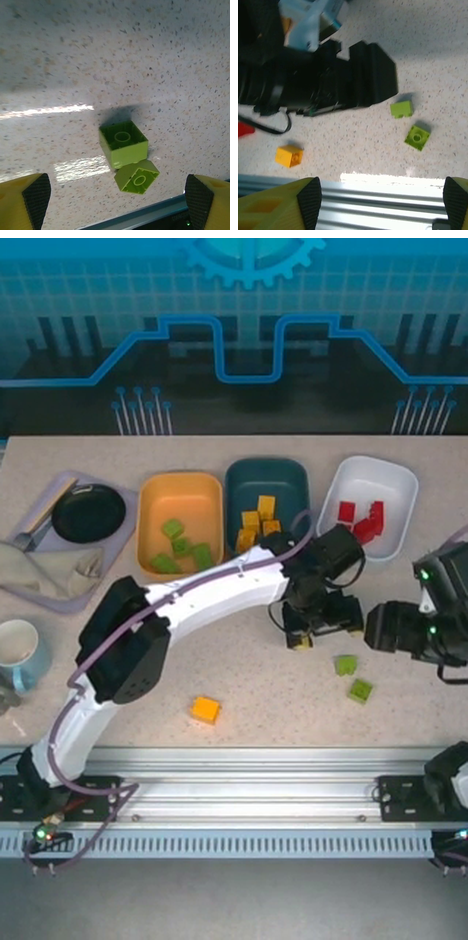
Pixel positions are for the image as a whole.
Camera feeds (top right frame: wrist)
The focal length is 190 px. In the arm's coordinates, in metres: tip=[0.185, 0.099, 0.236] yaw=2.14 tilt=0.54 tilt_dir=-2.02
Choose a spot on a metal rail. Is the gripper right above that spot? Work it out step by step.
Metal rail: at (383, 192)
Going straight down, the gripper lands at: (422, 138)
Offset right in the image: about -0.072 m
Offset up in the image: about -0.101 m
Image right, in the arm's axes = (cos(yaw), sin(yaw)) = (cos(2.14), sin(2.14)) = (-0.539, 0.842)
Image up, in the arm's axes = (-sin(yaw), cos(yaw)) = (-0.842, -0.539)
Move = offset right * image right + offset up * image up = -0.072 * (-0.539, 0.842) + (-0.101) * (-0.842, -0.539) = (0.124, -0.006) m
New position = tip + move = (0.185, 0.099) + (0.124, -0.006) = (0.309, 0.093) m
Distance to move = sqrt(0.124^2 + (-0.006)^2) = 0.124 m
Lined up (within 0.02 m)? 0.124 >= 0.02, so no
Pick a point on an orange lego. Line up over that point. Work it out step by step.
Orange lego: at (288, 156)
Going straight down, the gripper lands at: (422, 138)
Offset right in the image: about -0.254 m
Offset up in the image: about -0.041 m
Image right, in the arm's axes = (cos(yaw), sin(yaw)) = (cos(2.14), sin(2.14)) = (-0.539, 0.842)
Image up, in the arm's axes = (-sin(yaw), cos(yaw)) = (-0.842, -0.539)
Move = offset right * image right + offset up * image up = -0.254 * (-0.539, 0.842) + (-0.041) * (-0.842, -0.539) = (0.171, -0.192) m
New position = tip + move = (0.185, 0.099) + (0.171, -0.192) = (0.356, -0.093) m
Distance to move = sqrt(0.171^2 + (-0.192)^2) = 0.257 m
Lined up before moving (within 0.02 m)? 0.257 >= 0.02, so no
